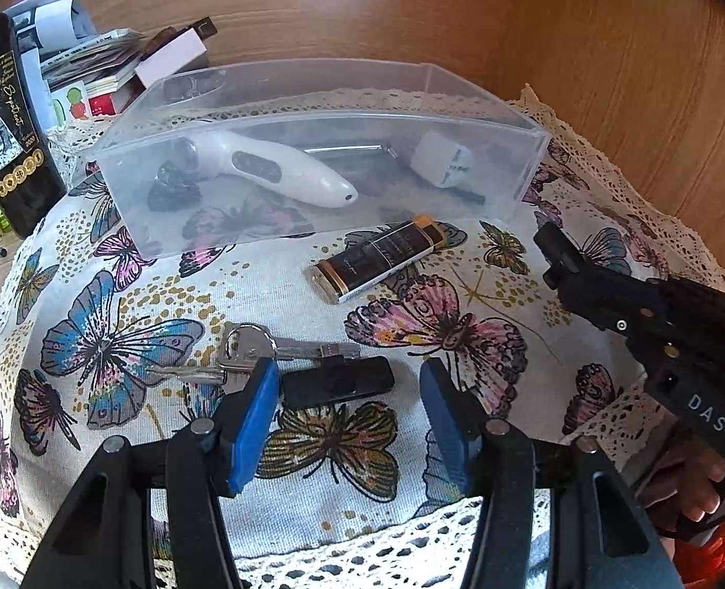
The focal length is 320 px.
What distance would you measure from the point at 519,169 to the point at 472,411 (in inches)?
6.51

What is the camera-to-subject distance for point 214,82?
208 millimetres

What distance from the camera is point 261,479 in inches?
3.85

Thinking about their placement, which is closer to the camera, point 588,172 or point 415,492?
point 415,492

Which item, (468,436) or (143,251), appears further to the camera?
(143,251)

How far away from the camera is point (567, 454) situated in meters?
0.065

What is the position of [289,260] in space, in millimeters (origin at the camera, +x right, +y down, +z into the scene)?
(-38, -18, 161)

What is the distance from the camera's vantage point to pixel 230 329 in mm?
134

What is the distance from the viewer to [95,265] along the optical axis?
0.464ft

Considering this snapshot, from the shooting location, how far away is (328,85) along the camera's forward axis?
256 mm

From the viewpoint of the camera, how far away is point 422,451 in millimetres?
111

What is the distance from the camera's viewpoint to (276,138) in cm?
12.1

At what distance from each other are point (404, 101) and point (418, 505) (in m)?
0.344

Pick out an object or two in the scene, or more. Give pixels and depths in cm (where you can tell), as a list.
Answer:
- ring (247, 352)
- black key fob (338, 388): 11.9 cm

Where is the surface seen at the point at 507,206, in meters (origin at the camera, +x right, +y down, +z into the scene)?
(0.105, -0.063, 0.207)

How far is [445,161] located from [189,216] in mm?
139

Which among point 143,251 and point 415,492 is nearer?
point 415,492

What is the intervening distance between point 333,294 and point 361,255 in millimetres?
26
